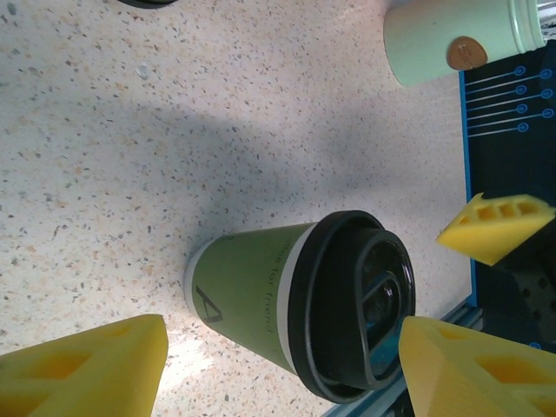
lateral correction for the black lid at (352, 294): Right 1 in.
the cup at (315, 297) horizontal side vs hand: Right.
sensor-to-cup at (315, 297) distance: 5 in.
